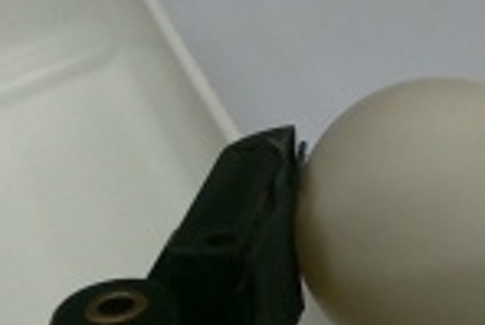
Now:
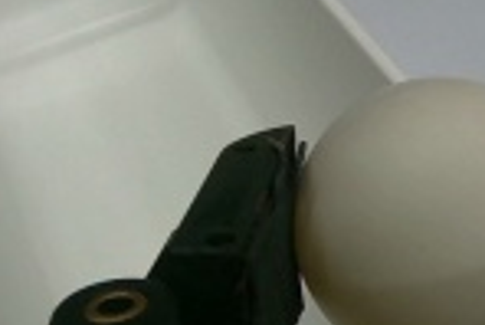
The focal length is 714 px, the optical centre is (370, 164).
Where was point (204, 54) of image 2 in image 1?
[140, 108]
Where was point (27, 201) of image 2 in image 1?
out of view
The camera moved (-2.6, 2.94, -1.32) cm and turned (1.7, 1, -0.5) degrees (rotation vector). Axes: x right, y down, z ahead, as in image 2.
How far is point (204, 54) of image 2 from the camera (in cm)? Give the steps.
In image 1: (140, 108)
Lens distortion: small
Without the rotation = (140, 108) rotated by (-1.7, -1, 0.5) degrees = (127, 127)
Shift in x = 127 - 204 = -77 px
Pixels from centre = 127 - 370 = -243 px
Depth = (focal length × move right - pixels from centre × move ahead) / shift = (714 × (-2.6) - (-243) × (-1.32)) / (-77) = (-1856.4 - 320.76) / (-77) = -2177.16 / (-77) = 28.3 cm
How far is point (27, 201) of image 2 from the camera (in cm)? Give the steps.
In image 1: out of view, so can't triangulate
Depth by eye ≈ 24.0 cm
